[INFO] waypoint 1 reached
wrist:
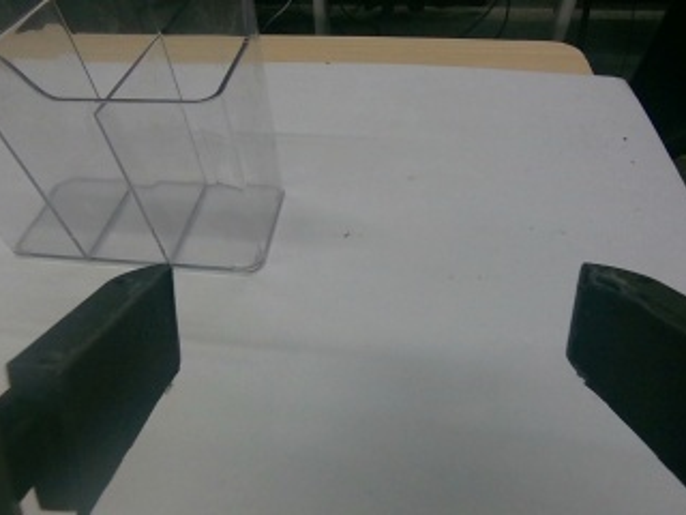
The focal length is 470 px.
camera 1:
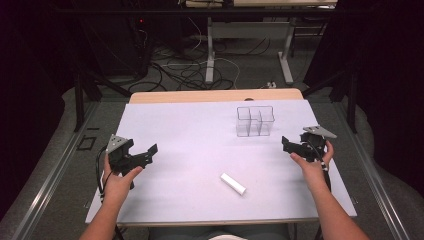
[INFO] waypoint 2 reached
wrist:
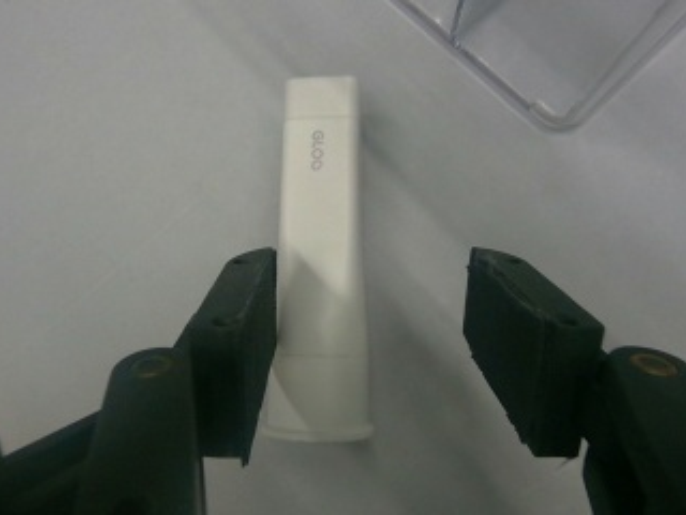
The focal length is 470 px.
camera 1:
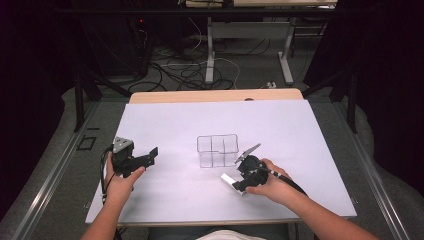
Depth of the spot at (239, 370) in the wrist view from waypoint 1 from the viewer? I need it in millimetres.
179
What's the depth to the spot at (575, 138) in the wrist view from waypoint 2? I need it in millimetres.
133
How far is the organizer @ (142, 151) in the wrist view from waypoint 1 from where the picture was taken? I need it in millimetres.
164
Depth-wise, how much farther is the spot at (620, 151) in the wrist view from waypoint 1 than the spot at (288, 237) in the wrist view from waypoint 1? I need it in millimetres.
36
